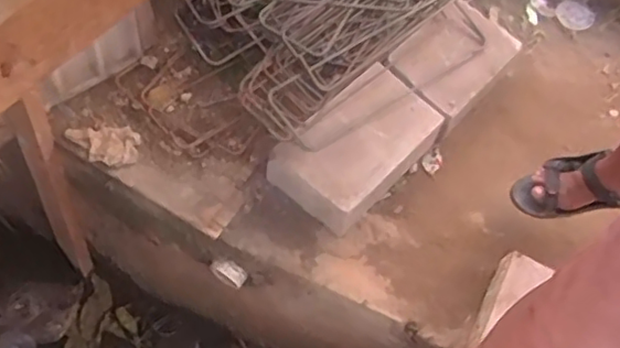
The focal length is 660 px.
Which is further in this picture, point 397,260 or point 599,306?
point 397,260

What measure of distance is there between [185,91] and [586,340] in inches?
48.52

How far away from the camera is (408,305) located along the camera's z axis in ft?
4.066

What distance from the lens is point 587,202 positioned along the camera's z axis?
1.206m

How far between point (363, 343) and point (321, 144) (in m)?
0.470

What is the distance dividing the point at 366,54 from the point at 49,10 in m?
1.059

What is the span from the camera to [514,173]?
1.397 metres

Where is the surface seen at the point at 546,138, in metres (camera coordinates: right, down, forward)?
(0.512, -0.078, 1.425)

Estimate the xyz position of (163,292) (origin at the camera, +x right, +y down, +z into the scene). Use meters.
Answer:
(-0.387, 0.314, 1.756)

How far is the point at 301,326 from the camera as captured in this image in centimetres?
153.5

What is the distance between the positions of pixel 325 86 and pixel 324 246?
0.322m

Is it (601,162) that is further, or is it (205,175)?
(205,175)

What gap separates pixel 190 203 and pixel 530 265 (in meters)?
0.649

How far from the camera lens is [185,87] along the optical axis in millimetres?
1414

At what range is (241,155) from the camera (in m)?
1.367

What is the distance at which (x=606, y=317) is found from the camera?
255 millimetres

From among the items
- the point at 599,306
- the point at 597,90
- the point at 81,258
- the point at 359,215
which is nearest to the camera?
the point at 599,306

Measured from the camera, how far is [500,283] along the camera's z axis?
3.907 feet

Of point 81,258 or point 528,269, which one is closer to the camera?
point 528,269

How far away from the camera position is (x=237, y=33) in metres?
1.400

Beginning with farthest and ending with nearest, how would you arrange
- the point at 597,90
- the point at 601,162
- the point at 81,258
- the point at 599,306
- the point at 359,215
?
the point at 81,258 > the point at 597,90 > the point at 359,215 > the point at 601,162 > the point at 599,306

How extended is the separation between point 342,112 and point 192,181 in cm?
32.9

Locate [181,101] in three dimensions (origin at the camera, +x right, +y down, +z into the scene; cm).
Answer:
(-27.2, -15.3, 140.2)
